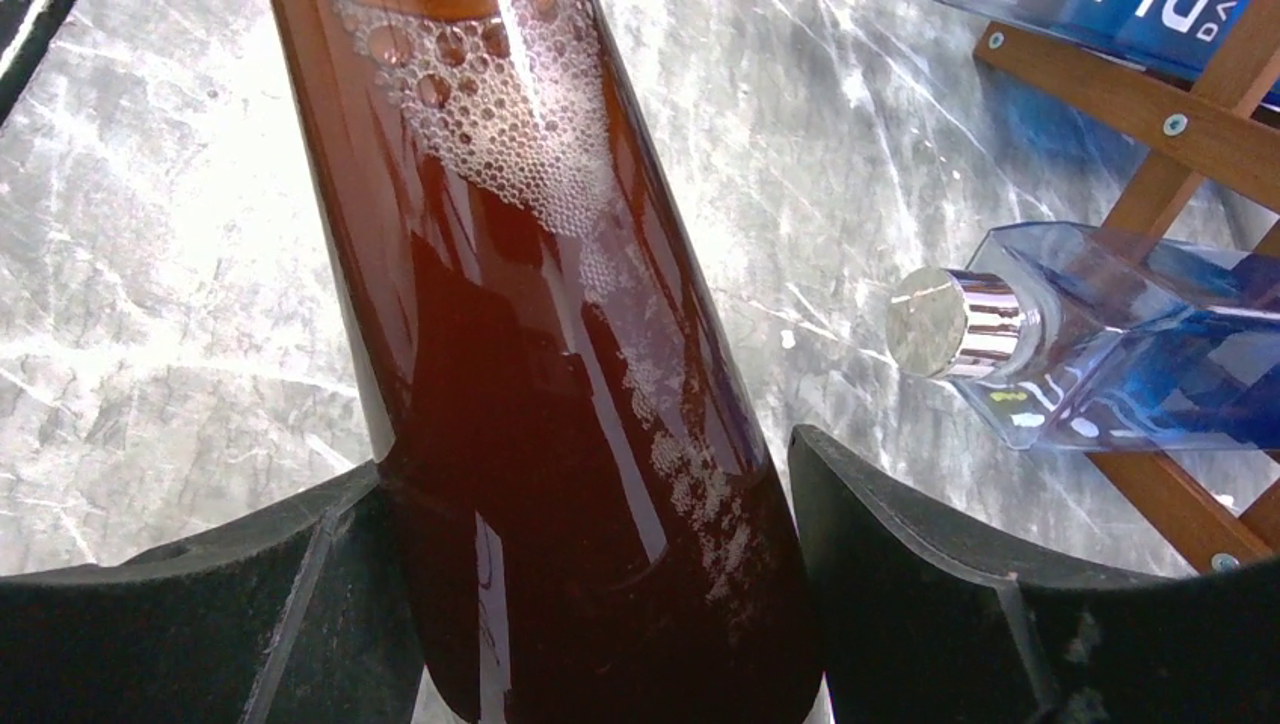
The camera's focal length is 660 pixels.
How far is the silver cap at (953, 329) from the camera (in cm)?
19.3
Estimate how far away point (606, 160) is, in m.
0.073
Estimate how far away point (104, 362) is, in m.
0.182
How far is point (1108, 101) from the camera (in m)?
0.258
